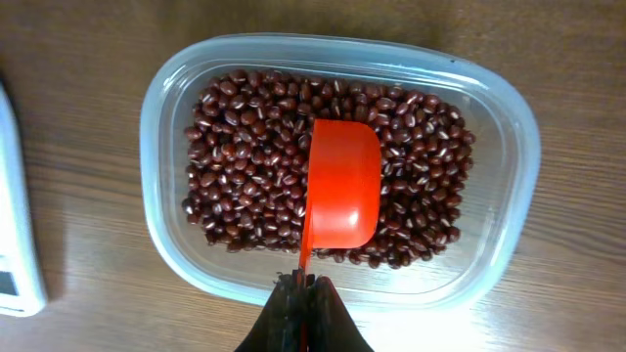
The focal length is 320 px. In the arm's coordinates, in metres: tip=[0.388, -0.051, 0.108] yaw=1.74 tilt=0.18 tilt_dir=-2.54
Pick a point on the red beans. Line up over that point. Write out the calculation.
Red beans: at (245, 166)
Where the gripper would land: (325, 182)
Gap right in the picture ≈ -0.037 m
Gap up in the picture ≈ 0.023 m
Picture right, in the arm's axes = (cos(yaw), sin(yaw)) = (cos(1.74), sin(1.74)) = (-0.168, 0.986)
Picture up, in the arm's axes = (-sin(yaw), cos(yaw)) = (-0.986, -0.168)
Move = gap right × picture right + gap up × picture up = -0.037 × (-0.168, 0.986) + 0.023 × (-0.986, -0.168) = (-0.016, -0.040) m
Goal = tip + move = (0.388, -0.051) + (-0.016, -0.040) = (0.372, -0.091) m
Distance to move = √((-0.016)² + (-0.040)²) = 0.043 m
Lined up before the move (within 0.02 m)? 0.043 ≥ 0.02, so no
